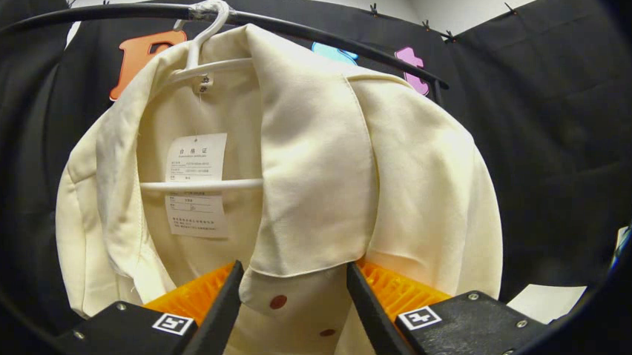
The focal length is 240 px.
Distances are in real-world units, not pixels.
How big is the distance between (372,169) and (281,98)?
7.1cm

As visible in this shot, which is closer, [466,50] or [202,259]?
[202,259]

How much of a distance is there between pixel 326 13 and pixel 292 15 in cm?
18.1

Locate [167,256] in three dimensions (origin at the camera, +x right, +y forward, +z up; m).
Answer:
(-0.125, 0.166, -0.083)

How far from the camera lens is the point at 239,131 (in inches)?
6.69

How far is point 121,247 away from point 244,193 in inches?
4.24

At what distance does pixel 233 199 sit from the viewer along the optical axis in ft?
0.55

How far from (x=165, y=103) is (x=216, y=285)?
16.7 cm

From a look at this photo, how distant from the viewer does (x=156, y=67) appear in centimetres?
13.7

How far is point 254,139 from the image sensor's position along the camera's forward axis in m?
0.17

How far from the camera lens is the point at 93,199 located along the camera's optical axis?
5.94 inches

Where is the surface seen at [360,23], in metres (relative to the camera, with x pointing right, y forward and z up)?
(0.254, 0.937, 0.858)

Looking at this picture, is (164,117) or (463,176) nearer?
(463,176)

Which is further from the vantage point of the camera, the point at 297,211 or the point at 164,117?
the point at 164,117

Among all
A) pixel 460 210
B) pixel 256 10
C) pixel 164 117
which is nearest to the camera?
pixel 460 210

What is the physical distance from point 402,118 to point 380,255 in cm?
9.2

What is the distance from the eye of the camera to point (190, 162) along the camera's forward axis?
0.553 ft

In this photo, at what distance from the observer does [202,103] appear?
17.5 centimetres

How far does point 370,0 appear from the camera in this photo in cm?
177.9

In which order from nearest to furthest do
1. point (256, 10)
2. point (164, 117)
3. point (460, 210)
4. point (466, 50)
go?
point (460, 210)
point (164, 117)
point (256, 10)
point (466, 50)

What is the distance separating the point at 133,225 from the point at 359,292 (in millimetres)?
157

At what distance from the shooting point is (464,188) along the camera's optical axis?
0.12 meters

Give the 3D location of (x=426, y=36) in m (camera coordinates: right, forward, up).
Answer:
(0.712, 1.089, 0.930)
